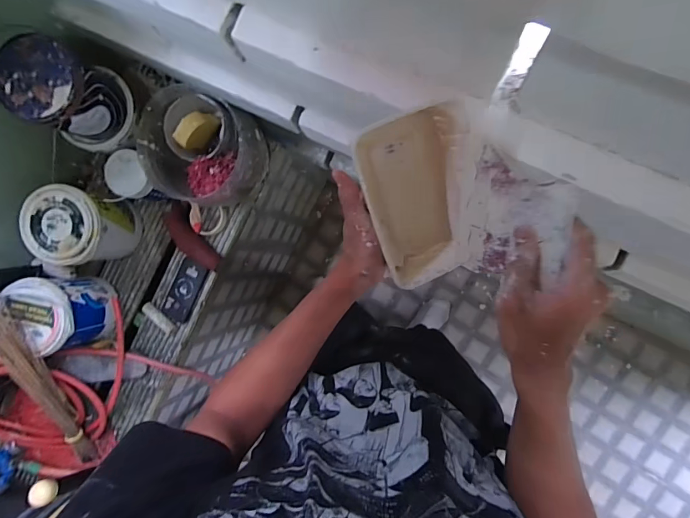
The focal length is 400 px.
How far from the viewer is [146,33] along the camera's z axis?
2.467ft

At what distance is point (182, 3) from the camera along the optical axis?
495 millimetres

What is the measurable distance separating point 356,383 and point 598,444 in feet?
4.351

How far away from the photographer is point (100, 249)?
966 millimetres

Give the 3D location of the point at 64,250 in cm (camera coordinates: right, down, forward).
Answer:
(-61.8, -1.8, 88.4)

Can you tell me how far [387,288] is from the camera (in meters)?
1.482

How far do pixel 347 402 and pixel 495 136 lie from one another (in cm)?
33.6

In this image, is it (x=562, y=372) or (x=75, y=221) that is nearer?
(x=562, y=372)

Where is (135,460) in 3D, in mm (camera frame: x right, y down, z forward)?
(-168, 162, 323)

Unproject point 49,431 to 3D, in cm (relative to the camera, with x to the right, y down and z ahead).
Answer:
(-80.0, 46.6, 108.6)

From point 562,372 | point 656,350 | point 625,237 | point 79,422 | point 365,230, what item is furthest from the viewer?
point 656,350

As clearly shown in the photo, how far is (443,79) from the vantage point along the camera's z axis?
0.429 metres

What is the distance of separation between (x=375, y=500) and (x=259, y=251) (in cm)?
99.3

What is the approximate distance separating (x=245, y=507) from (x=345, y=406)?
20.6cm

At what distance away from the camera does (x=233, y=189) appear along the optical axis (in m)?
0.906

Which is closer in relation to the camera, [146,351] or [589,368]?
[146,351]

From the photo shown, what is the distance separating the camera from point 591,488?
4.484 feet

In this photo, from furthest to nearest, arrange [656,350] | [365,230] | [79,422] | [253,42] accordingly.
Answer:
[656,350] > [79,422] > [253,42] > [365,230]

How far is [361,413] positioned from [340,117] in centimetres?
53.2

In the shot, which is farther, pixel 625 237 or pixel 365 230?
pixel 625 237

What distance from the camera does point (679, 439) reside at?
1.310 meters

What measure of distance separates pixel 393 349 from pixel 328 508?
297 millimetres

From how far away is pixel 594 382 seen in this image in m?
1.369
